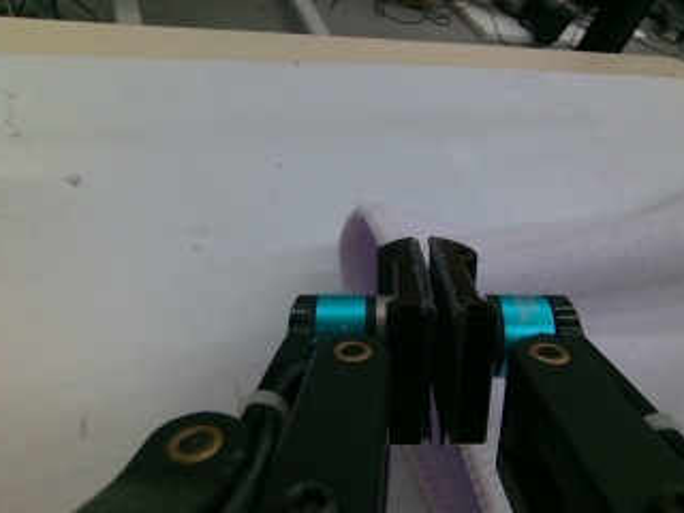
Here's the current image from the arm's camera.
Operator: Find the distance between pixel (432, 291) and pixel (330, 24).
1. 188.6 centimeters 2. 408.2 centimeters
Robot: 1.
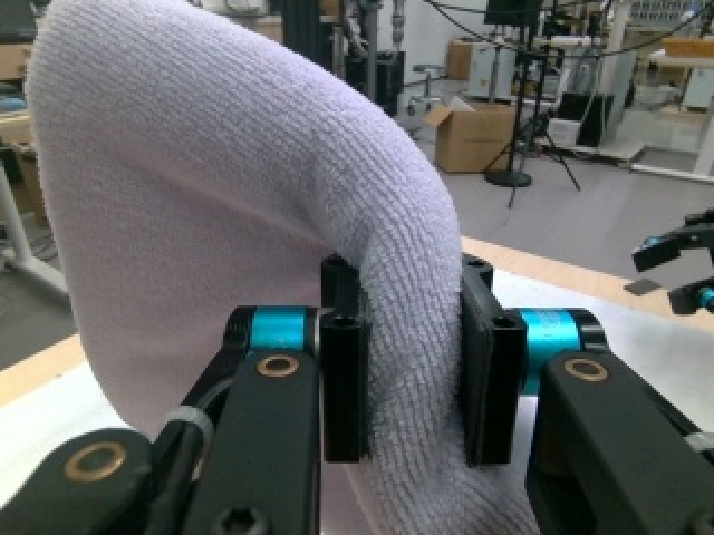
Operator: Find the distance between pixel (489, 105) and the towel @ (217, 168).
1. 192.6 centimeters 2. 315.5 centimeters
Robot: 2.
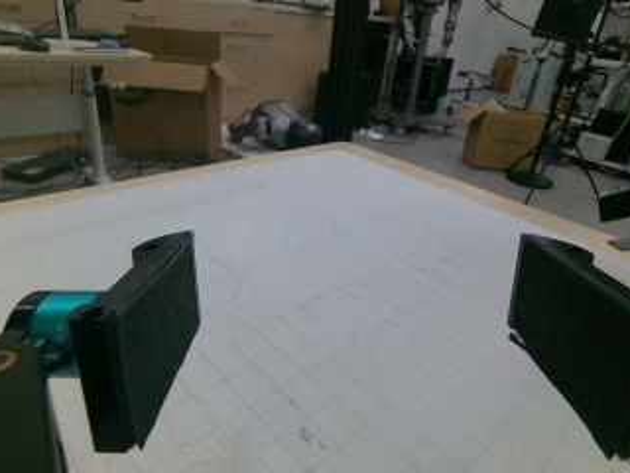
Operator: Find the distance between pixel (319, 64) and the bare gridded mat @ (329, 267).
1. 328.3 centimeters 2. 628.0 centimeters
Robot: 1.
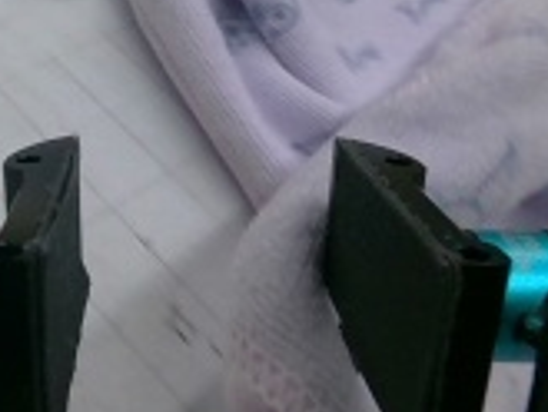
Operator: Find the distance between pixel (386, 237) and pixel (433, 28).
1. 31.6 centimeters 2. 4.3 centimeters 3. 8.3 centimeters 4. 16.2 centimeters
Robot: 4.
